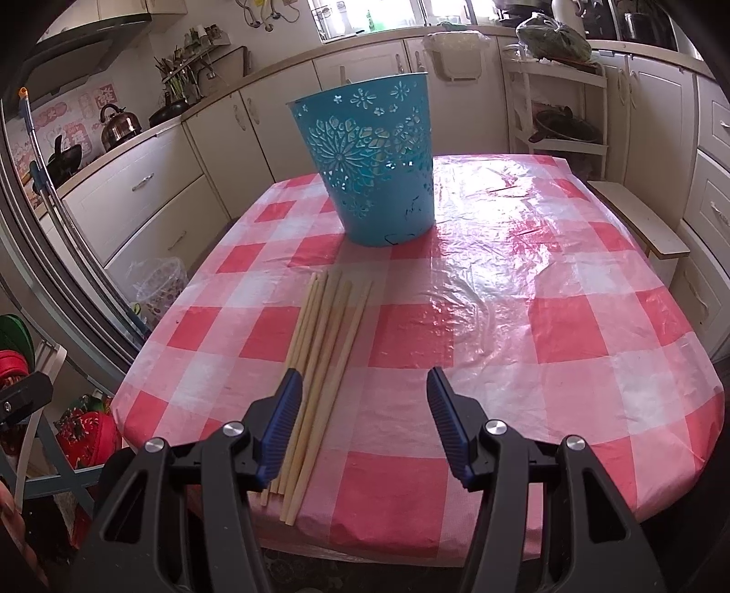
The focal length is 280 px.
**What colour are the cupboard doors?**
White

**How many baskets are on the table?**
There is one basket on the table.

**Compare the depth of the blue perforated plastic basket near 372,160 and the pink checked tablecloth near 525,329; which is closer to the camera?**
pink checked tablecloth

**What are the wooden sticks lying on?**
They are lying on a table covered with a checked tablecloth.

